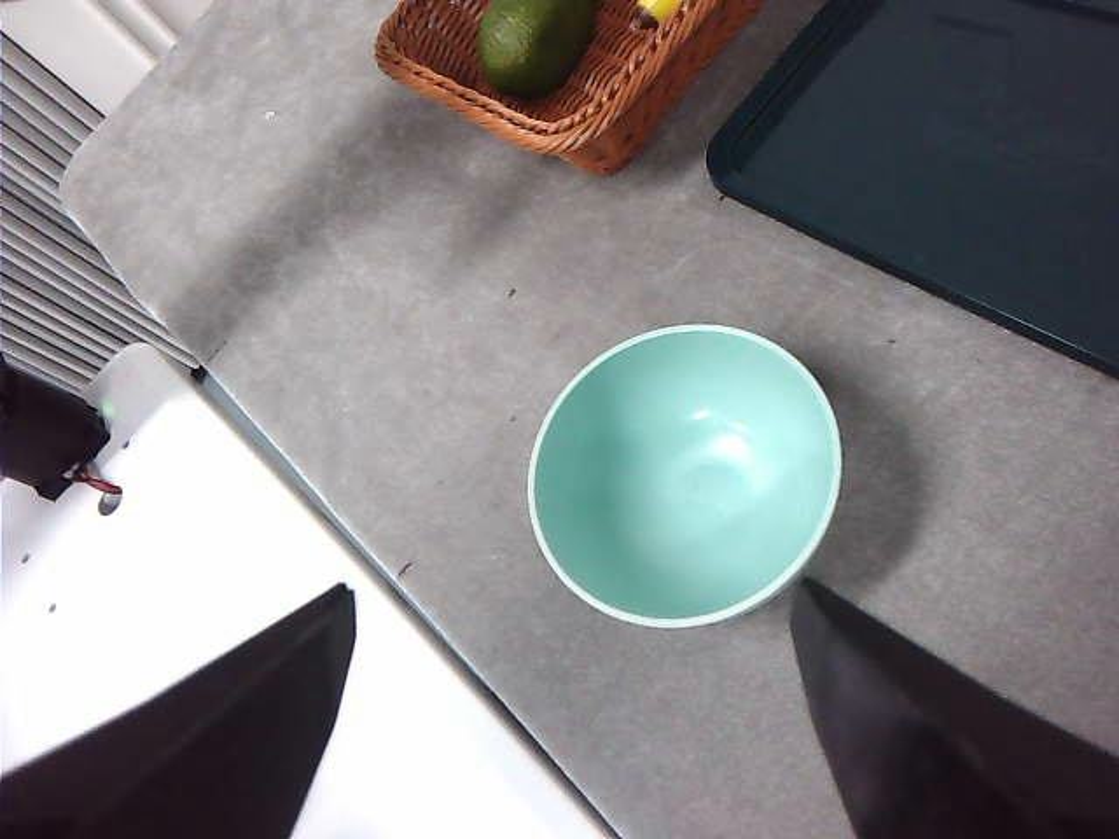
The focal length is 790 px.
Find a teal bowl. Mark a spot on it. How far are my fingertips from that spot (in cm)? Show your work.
Where the fingertips would meet: at (579, 606), depth ~ 12.3 cm
Teal bowl: at (686, 472), depth ~ 34.7 cm
Forward = object depth - fingertip depth = 34.7 - 12.3 = 22.4 cm
Right of the fingertips ~ 4.9 cm
Down from the fingertips ~ -0.5 cm
Straight-line distance = sqrt(forward**2 + right**2 + down**2) = sqrt(22.4**2 + 4.9**2 + (-0.5)**2) = 22.9 cm
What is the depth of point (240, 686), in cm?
8.9
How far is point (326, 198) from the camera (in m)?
0.537
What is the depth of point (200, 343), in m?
0.527
